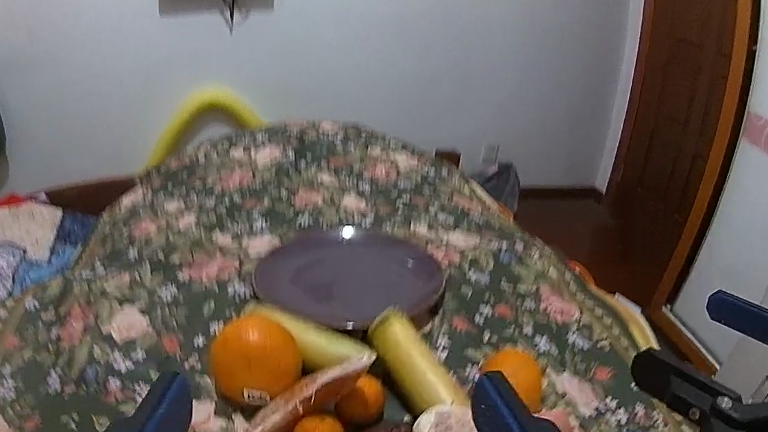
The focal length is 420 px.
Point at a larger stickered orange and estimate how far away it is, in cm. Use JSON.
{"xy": [254, 365], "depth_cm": 27.9}
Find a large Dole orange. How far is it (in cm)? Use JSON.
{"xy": [516, 365], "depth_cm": 26.5}
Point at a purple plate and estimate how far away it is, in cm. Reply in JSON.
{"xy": [338, 278], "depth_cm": 44.0}
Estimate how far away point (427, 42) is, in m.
1.51
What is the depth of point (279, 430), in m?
0.25
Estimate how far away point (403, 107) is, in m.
1.65
